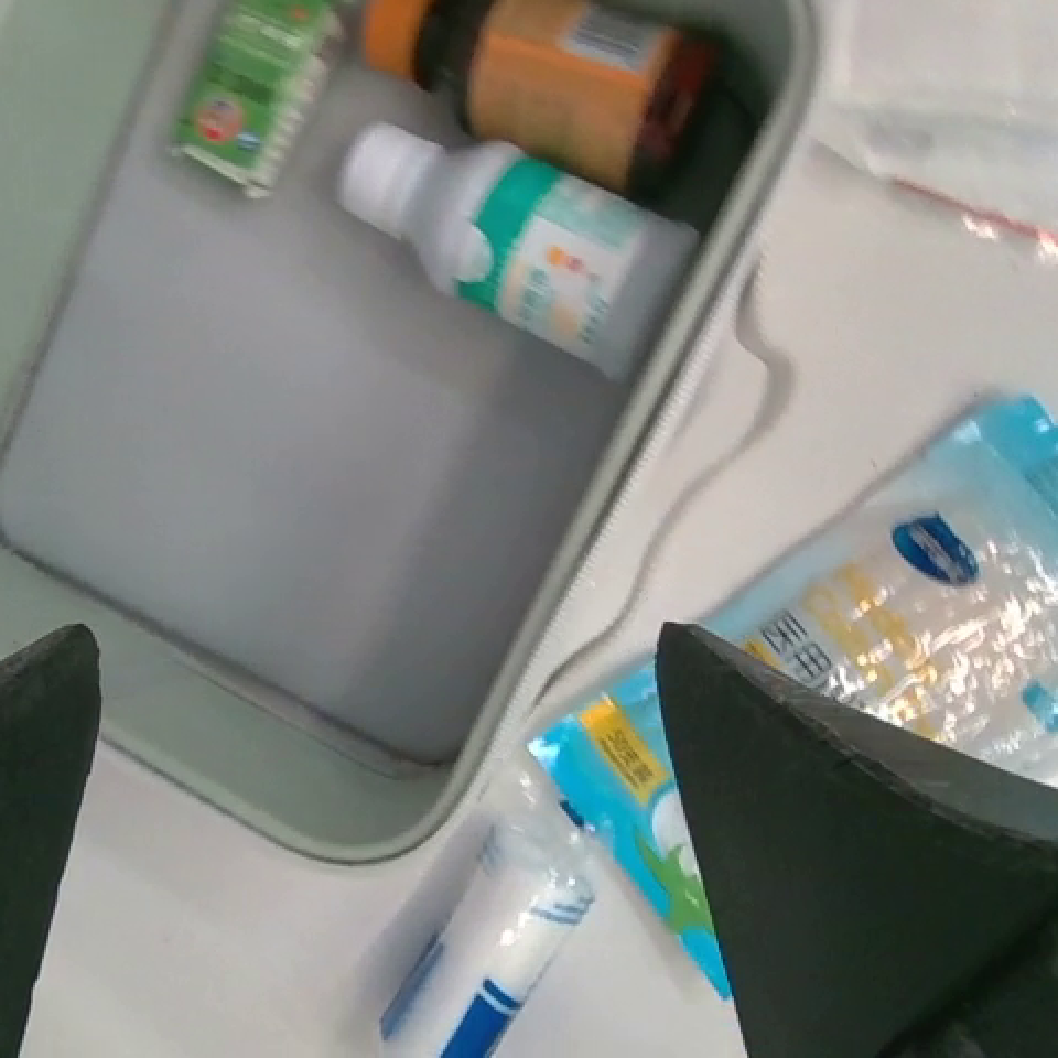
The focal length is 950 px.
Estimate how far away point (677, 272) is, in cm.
24.4
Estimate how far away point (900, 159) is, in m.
0.273
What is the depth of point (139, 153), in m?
0.333
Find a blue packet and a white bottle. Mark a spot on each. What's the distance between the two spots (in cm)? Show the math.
Blue packet: pixel (984, 607), depth ≈ 26.3 cm
White bottle: pixel (530, 241), depth ≈ 25.3 cm
Gap across the image ≈ 16.2 cm
Depth gap = 26.3 - 25.3 = 1.0 cm
Straight-line distance = √(gap across the image² + depth gap²) = √(16.2² + 1.0²) = 16.2 cm
